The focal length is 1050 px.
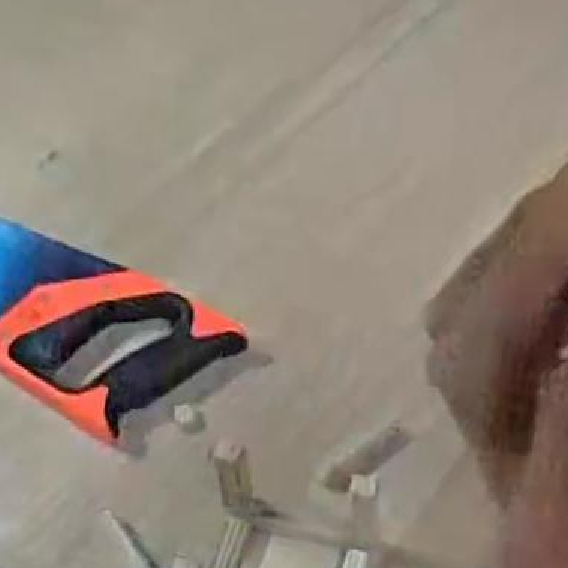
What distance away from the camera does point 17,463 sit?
658mm

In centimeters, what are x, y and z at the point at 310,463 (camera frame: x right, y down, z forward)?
(1.7, 11.3, 65.5)

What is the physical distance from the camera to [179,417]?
0.68 meters

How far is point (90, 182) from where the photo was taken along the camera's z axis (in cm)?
91.8

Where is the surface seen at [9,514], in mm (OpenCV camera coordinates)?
(-167, 141, 637)

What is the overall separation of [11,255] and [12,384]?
104 mm

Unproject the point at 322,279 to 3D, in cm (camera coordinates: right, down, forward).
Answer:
(3.4, -0.4, 93.1)

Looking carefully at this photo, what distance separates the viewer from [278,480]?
2.135 ft

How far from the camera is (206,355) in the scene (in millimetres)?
694

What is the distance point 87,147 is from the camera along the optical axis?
91.3 cm

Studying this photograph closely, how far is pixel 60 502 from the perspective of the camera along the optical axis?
0.64 metres

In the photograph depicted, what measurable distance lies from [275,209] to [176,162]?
96mm

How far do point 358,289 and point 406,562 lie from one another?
13.92 inches

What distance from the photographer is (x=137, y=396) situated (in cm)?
67.8

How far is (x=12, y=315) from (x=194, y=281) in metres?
0.26

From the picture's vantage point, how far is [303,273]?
935 millimetres

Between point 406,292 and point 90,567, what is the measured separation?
0.41 meters

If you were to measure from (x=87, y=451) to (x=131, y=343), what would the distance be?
3.02 inches
